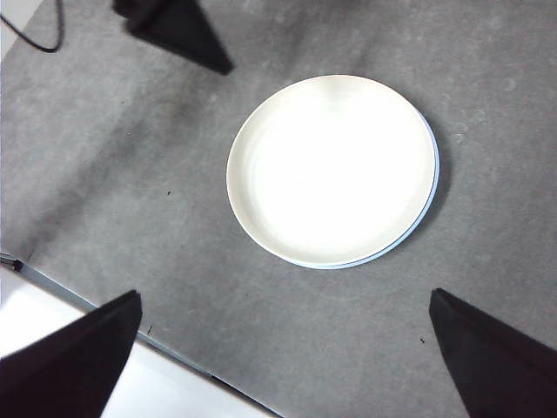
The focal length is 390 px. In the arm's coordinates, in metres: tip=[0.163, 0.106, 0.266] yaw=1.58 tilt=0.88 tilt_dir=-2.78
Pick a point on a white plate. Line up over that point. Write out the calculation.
White plate: at (333, 167)
Going straight down, the gripper lands at: (395, 360)
Gap right in the picture ≈ -0.039 m
Gap up in the picture ≈ 0.186 m
Picture right, in the arm's axes = (cos(yaw), sin(yaw)) = (cos(1.58), sin(1.58)) = (-0.009, 1.000)
Picture up, in the arm's axes = (-sin(yaw), cos(yaw)) = (-1.000, -0.009)
Move = gap right × picture right + gap up × picture up = -0.039 × (-0.009, 1.000) + 0.186 × (-1.000, -0.009) = (-0.186, -0.041) m
Goal = tip + move = (0.163, 0.106) + (-0.186, -0.041) = (-0.023, 0.065) m
Length of the move = √((-0.186)² + (-0.041)²) = 0.190 m
Lined up to begin with (within 0.02 m)? 0.190 ≥ 0.02, so no
